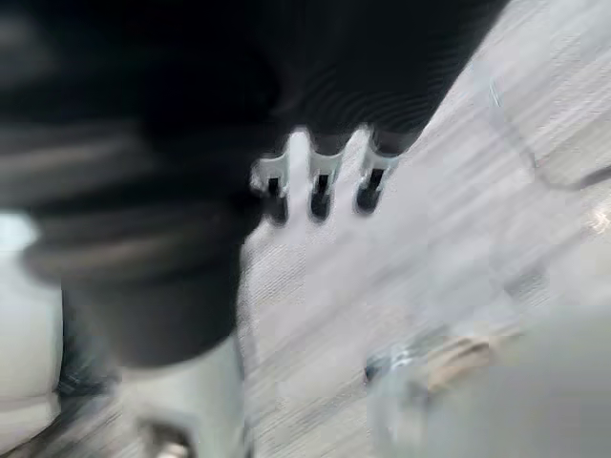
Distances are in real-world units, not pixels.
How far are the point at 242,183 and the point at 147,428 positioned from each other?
0.07 metres

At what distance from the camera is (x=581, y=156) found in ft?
1.58

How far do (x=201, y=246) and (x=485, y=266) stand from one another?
1.881 ft

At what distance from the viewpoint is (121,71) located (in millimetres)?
40

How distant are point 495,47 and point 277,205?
0.71 metres

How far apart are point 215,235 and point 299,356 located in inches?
24.23

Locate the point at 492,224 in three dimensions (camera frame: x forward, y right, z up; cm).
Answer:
(52.0, 35.3, 3.0)

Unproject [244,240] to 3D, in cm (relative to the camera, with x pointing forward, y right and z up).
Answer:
(7.4, -1.4, 0.0)

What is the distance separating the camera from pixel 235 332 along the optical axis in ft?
0.28

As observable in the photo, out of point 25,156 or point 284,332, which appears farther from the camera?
point 284,332

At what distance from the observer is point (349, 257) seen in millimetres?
623

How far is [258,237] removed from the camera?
74.0 cm

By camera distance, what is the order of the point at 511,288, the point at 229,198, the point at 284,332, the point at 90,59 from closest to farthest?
the point at 90,59 → the point at 229,198 → the point at 511,288 → the point at 284,332

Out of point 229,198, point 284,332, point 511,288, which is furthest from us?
point 284,332

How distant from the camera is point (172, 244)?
0.06m

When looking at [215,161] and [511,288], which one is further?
[511,288]

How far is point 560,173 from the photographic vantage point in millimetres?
492

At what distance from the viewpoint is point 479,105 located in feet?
1.86

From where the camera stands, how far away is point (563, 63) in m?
0.52

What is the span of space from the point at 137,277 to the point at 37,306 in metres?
0.95

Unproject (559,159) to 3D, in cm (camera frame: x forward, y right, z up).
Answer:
(49.6, 45.9, 14.3)

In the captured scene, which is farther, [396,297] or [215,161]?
[396,297]

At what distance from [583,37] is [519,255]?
434mm
